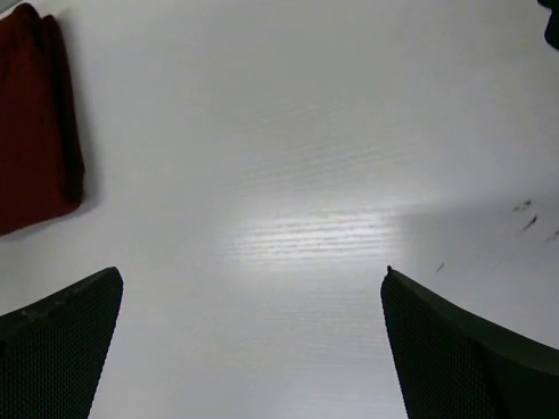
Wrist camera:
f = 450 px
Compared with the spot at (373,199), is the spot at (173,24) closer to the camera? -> nope
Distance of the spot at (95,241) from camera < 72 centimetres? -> yep
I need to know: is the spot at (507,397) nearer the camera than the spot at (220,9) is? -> yep
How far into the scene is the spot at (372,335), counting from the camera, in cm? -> 30.3
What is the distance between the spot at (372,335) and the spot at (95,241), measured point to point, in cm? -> 28.1
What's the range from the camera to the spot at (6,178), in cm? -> 42.0
